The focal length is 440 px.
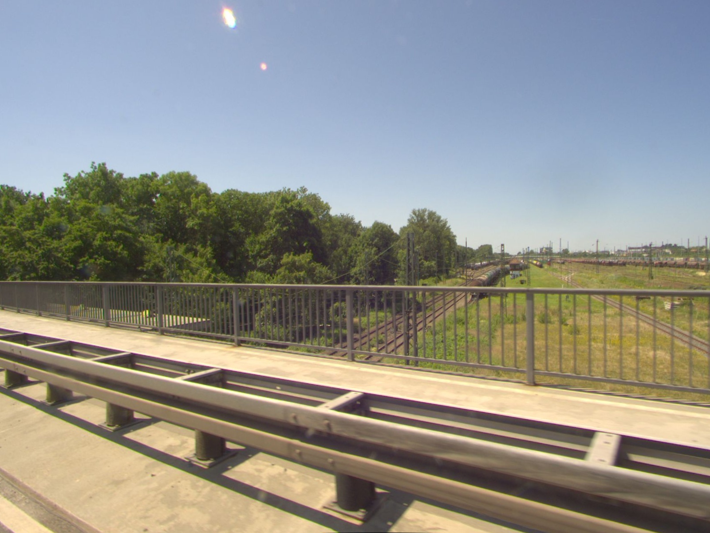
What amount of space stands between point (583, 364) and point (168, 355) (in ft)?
129

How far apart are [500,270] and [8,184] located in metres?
71.0

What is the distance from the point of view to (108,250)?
4650 cm

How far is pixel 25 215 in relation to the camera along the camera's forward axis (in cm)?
4720

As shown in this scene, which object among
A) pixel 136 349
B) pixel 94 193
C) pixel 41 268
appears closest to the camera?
pixel 136 349

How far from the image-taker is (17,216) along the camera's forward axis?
160ft

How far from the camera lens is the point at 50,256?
42.5 metres

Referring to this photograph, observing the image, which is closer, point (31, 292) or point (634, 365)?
point (31, 292)

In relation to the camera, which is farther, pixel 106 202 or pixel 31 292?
pixel 106 202

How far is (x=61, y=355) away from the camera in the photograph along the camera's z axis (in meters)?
4.72

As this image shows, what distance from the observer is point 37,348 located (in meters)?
4.71

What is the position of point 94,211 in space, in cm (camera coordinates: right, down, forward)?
(-3052, -621, 5279)

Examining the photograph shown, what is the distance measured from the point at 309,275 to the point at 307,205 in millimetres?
23647

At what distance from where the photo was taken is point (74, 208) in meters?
51.3

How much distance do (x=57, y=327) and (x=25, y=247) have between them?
143ft

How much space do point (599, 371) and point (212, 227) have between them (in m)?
58.0

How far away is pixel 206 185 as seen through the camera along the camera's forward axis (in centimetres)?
7142

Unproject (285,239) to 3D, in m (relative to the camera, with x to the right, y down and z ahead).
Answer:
(-11.40, -4.31, 72.54)

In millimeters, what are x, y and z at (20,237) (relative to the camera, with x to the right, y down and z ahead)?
(-32439, -2639, 44036)

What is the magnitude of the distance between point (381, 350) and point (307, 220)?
1332 inches

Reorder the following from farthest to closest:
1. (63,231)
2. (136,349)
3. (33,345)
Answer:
(63,231) > (136,349) > (33,345)

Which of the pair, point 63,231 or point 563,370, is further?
point 63,231

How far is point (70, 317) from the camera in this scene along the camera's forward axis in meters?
11.7
